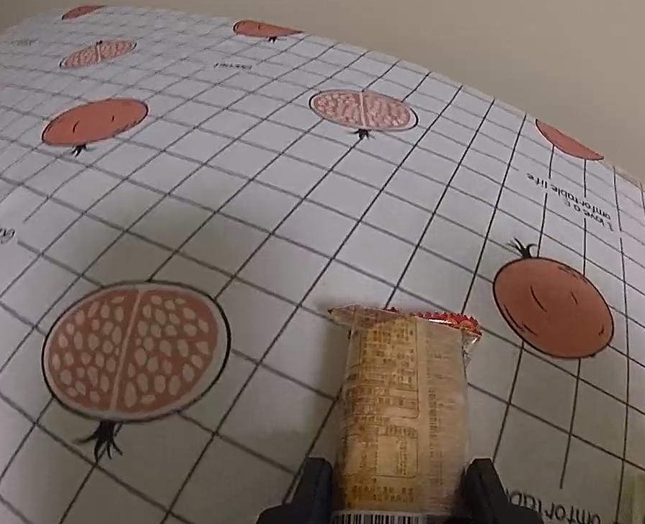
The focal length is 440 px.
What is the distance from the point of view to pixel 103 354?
144mm

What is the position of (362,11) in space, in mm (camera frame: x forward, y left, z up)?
(376, -27, 243)

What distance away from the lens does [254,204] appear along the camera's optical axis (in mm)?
206

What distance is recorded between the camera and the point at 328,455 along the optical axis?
0.129 metres

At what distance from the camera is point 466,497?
95 mm

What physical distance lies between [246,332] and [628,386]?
6.65 inches

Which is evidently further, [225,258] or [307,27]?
[307,27]

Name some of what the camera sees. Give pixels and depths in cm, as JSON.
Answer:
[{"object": "snack pack", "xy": [401, 426], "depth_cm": 11.0}, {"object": "table", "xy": [181, 208], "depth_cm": 19.9}]

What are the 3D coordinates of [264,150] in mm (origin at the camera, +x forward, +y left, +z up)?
(239, 33, 62)

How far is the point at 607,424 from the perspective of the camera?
0.478 feet

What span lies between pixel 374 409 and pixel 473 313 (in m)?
0.082

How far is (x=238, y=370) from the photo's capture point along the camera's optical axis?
0.479ft

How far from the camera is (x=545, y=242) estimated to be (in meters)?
0.220

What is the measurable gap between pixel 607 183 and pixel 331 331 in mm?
267

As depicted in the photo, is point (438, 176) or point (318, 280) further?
point (438, 176)

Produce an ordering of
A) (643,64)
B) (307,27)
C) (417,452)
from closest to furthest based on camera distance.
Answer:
(417,452)
(643,64)
(307,27)

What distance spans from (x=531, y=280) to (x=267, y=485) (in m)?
0.153

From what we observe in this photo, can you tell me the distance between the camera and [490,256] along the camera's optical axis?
0.670 ft
